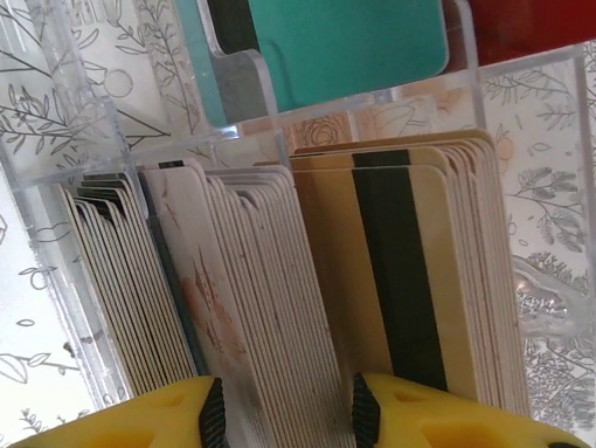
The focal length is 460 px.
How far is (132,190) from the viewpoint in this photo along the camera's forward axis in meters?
0.097

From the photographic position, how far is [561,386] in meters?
0.243

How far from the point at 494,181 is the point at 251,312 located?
0.048 m

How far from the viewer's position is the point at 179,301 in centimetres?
9.9

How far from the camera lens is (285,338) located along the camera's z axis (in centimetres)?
8.8

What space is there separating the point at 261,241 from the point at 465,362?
4.1 cm

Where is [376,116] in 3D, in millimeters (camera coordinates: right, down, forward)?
(30, -41, 175)

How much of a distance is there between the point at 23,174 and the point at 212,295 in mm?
80

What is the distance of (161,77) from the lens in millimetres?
141

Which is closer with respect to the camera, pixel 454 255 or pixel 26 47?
pixel 454 255

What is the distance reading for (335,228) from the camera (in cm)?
9.1

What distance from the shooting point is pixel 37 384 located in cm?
13.8

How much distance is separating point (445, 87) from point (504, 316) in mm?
131

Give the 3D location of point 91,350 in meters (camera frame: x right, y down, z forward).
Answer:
(-0.066, 0.040, 0.143)

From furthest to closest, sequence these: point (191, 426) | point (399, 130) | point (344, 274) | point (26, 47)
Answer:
point (399, 130) > point (26, 47) > point (344, 274) > point (191, 426)

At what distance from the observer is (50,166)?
132 millimetres

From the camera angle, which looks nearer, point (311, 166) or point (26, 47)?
point (311, 166)

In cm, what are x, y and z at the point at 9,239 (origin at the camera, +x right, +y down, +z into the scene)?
(-8.4, 0.4, 13.0)

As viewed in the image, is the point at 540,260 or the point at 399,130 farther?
the point at 540,260

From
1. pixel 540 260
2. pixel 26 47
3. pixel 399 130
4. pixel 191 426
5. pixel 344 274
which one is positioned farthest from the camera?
pixel 540 260

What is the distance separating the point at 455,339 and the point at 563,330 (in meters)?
0.196

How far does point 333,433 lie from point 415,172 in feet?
0.185

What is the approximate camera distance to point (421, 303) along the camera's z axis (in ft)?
0.267
